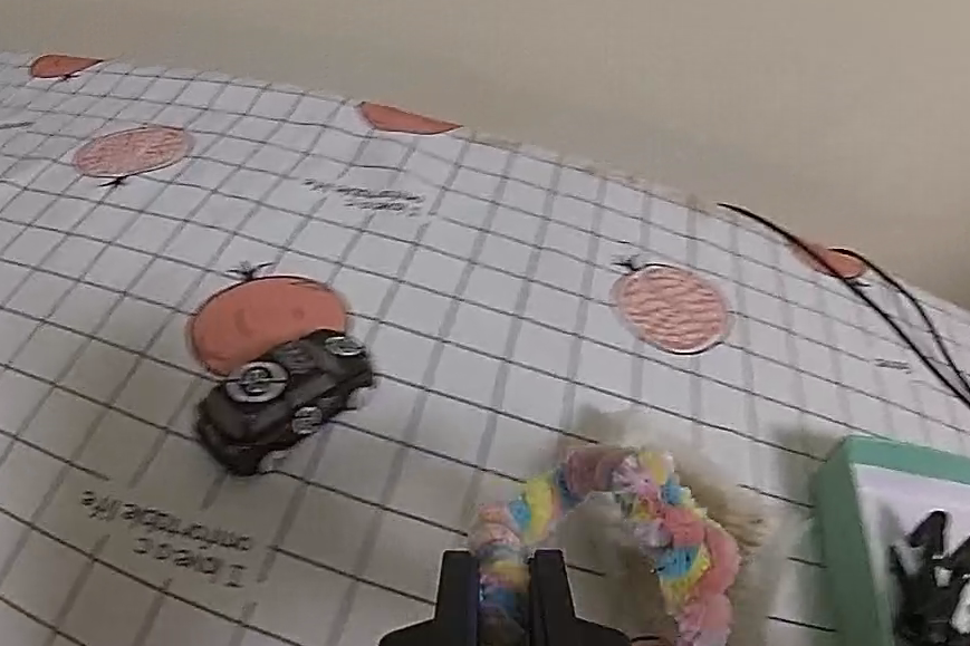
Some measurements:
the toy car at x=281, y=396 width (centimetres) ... 3
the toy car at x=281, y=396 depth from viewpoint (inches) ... 9
